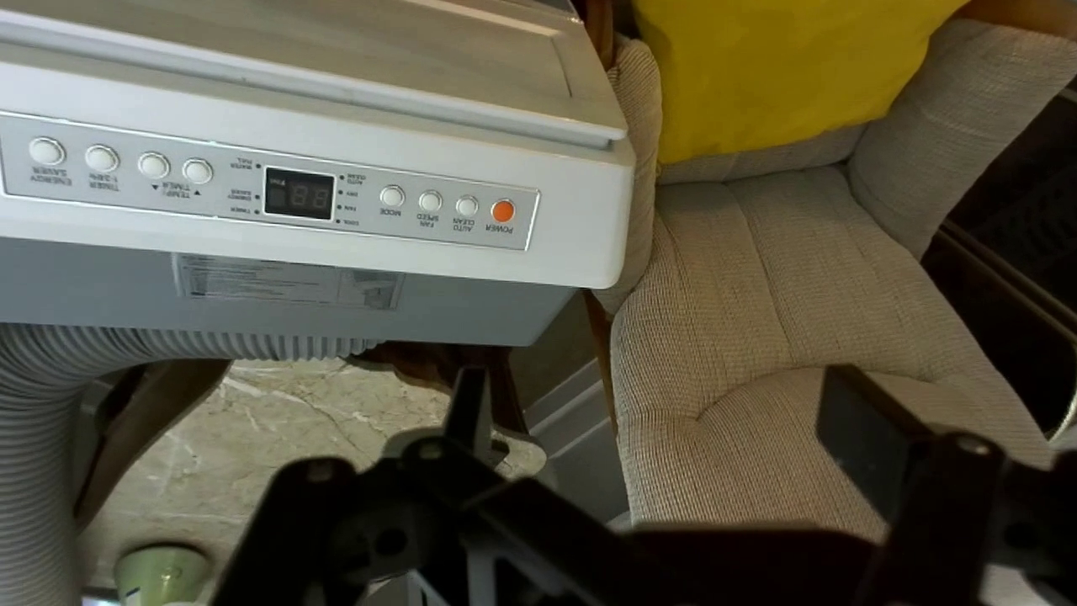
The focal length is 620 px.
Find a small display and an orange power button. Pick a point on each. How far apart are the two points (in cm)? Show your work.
Small display: at (299, 194), depth ≈ 39.5 cm
Orange power button: at (503, 210), depth ≈ 44.2 cm
Offset in the image plane ≈ 12.7 cm
Depth offset = 44.2 - 39.5 = 4.7 cm
Total distance = √(offset in the image plane² + depth offset²) = √(12.7² + 4.7²) = 13.5 cm
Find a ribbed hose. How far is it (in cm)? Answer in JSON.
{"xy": [34, 470], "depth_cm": 76.6}
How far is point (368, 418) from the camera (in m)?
0.913
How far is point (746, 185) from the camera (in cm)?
100.1
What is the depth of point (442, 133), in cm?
40.5
